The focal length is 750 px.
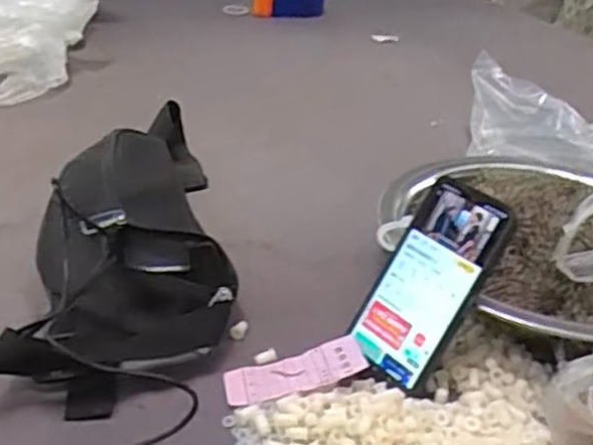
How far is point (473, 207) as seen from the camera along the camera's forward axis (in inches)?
21.48

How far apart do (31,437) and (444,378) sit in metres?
0.30

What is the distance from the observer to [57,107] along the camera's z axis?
105.7cm

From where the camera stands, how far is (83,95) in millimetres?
1079

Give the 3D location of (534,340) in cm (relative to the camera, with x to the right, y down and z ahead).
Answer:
(18.7, 9.3, 58.4)

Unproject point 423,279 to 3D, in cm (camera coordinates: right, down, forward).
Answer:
(9.6, 4.3, 56.3)

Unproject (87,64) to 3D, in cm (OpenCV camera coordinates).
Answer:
(-33.2, -25.0, 120.0)

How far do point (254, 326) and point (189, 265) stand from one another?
0.07 metres

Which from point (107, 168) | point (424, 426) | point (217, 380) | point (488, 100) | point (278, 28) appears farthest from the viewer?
point (278, 28)

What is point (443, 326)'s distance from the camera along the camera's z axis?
53.9 centimetres

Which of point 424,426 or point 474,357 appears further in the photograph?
point 474,357

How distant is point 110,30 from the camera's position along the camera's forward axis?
4.583 feet

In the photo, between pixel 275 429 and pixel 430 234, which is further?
pixel 430 234

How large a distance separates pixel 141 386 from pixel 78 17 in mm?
713

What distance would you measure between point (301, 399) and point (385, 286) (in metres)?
0.11

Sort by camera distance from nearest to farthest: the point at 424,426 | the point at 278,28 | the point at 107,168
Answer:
the point at 424,426 < the point at 107,168 < the point at 278,28

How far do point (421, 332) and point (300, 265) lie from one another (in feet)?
0.67

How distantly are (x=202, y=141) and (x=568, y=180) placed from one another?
0.44m

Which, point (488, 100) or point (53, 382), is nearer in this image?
point (53, 382)

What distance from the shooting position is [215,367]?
1.884 ft

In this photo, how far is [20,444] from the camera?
1.648 ft

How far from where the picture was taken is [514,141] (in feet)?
2.99

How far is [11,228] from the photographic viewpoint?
0.73m
